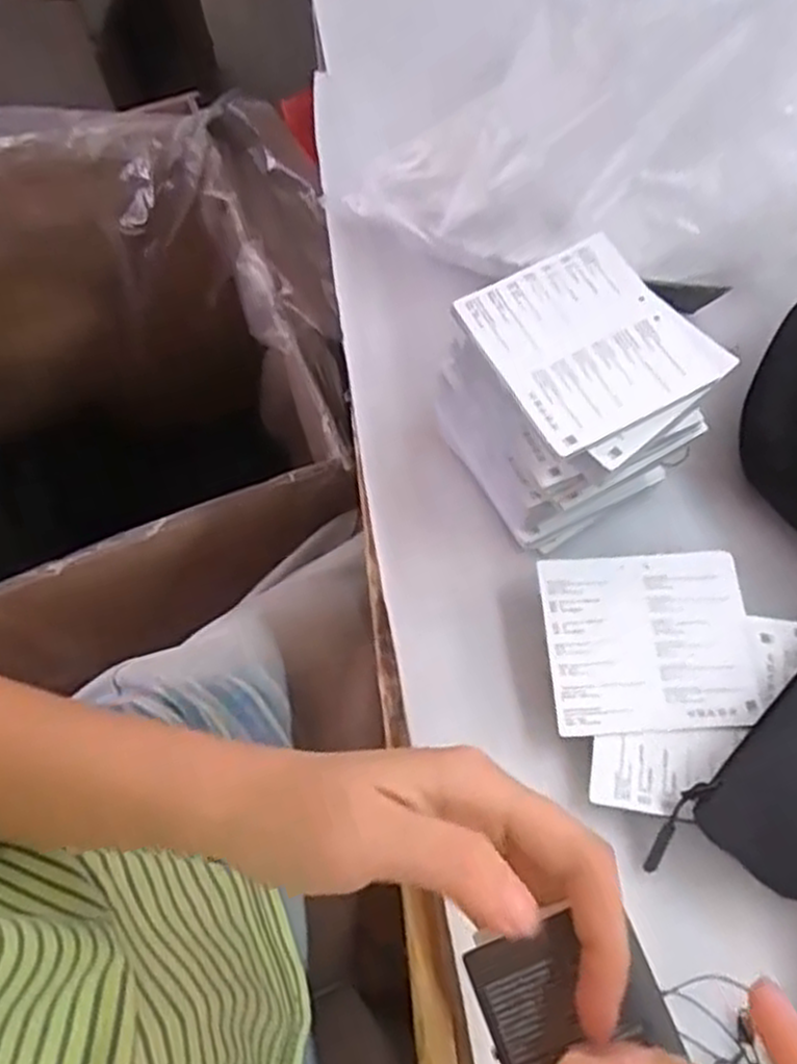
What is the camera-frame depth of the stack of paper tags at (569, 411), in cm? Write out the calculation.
Edges: (503, 522), (738, 358)
Actual size across the line of sight ~ 15.1 cm
Size in pixels = sqrt((738 - 503)**2 + (522 - 358)**2) = 287 px
Focal length ~ 830 px
Depth = focal length * actual size / size in pixels = 830 * 15.1 / 287 = 43.7 cm
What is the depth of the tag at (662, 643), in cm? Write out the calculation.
Edges: (547, 643), (752, 643)
Actual size across the line of sight ~ 10.1 cm
Size in pixels = 752 - 547 = 205 px
Depth = focal length * actual size / size in pixels = 830 * 10.1 / 205 = 40.9 cm
